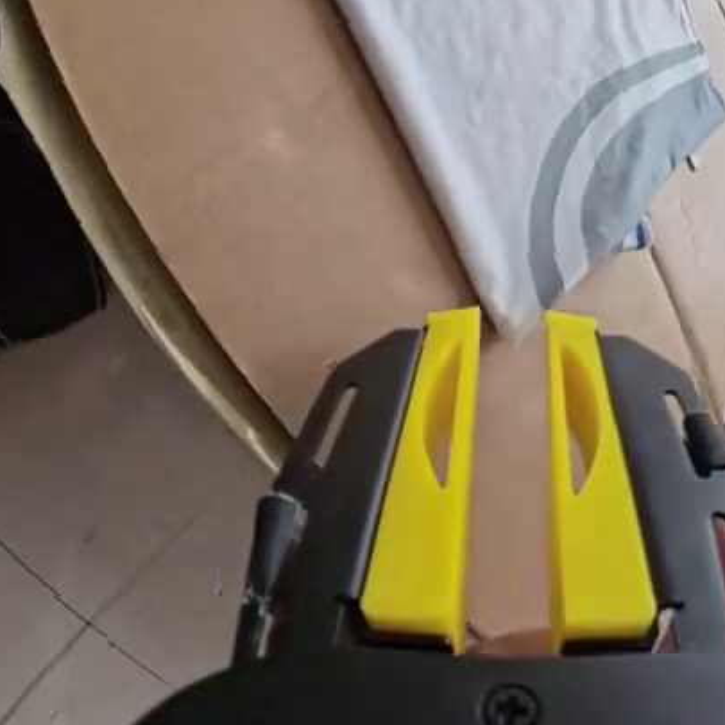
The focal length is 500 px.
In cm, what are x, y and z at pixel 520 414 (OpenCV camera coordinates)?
(10.5, 3.6, 32.6)

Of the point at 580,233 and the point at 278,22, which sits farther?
the point at 580,233

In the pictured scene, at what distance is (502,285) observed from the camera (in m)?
0.300

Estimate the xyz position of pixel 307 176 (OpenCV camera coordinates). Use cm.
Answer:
(-3.2, -9.5, 25.3)

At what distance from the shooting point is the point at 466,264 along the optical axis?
29.7 cm

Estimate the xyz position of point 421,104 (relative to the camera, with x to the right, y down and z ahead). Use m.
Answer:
(0.029, -0.152, 0.272)

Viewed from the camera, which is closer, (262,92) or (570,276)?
(262,92)

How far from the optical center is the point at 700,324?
1.470ft

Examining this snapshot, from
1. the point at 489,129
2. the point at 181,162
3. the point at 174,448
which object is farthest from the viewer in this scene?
the point at 174,448

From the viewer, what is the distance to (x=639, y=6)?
40.2 centimetres

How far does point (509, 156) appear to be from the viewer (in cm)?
31.0

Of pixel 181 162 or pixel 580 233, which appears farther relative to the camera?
pixel 580 233

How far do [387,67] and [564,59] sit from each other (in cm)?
18.1

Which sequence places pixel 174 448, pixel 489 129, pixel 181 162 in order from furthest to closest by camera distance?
pixel 174 448, pixel 489 129, pixel 181 162

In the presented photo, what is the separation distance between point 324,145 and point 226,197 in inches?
2.45

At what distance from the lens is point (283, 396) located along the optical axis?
247 millimetres

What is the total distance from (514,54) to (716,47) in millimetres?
561

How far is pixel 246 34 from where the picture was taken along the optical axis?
9.20 inches

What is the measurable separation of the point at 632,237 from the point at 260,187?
0.926 feet

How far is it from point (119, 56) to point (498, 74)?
243mm

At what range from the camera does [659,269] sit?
0.409 meters

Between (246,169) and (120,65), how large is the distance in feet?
0.270

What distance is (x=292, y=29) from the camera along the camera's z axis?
0.245m
